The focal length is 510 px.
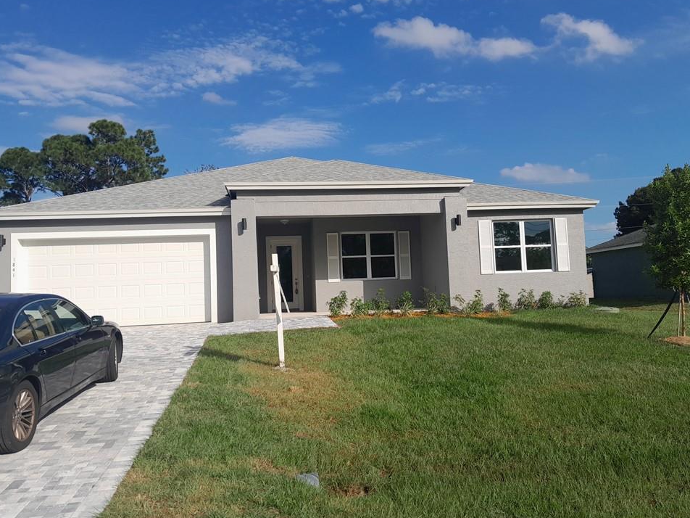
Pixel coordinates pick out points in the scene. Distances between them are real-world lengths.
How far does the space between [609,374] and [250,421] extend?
4.95 metres

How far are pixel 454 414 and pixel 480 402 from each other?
0.53m

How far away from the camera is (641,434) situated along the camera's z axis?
5.07m

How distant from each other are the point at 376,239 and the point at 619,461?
11820 mm

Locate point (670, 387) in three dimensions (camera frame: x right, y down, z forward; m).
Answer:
(4.18, 1.65, 6.46)

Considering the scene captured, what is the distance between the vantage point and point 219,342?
32.4ft

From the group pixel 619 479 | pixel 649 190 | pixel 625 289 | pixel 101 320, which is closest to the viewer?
pixel 619 479

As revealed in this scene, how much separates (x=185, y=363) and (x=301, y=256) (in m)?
8.49

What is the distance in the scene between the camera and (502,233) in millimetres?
15797

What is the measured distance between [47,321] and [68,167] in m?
38.7

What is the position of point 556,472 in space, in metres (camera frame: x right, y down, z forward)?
(1.81, 1.82, 4.31)

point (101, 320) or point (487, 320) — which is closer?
point (101, 320)

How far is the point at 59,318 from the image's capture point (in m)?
6.15

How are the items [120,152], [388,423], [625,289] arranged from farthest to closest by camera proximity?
[120,152] > [625,289] > [388,423]

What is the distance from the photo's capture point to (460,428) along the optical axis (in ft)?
17.8

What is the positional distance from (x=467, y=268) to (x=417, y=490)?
35.8 ft

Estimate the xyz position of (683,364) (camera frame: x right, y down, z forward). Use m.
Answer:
(5.04, 1.57, 7.47)

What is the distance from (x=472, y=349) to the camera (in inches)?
341

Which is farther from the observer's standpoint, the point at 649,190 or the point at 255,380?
the point at 649,190

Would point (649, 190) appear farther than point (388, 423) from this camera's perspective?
Yes

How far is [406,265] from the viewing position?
1600cm

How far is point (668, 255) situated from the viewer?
920 centimetres

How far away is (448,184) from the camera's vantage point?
14294 millimetres
